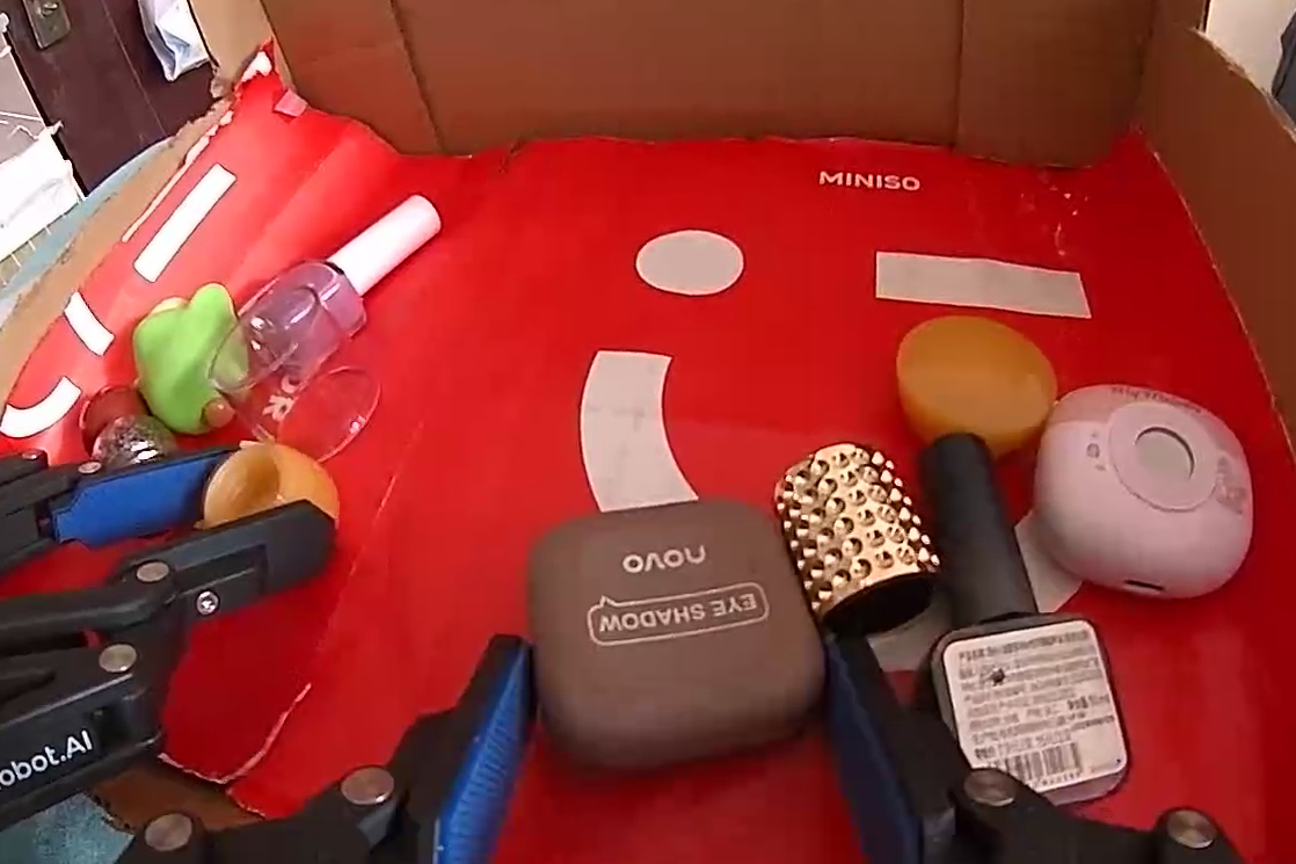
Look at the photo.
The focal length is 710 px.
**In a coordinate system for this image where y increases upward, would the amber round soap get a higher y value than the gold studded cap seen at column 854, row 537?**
yes

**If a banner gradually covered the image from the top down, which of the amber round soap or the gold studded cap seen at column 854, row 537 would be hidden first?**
the amber round soap

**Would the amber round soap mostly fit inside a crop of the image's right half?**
yes

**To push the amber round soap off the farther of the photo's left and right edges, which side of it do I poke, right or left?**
right

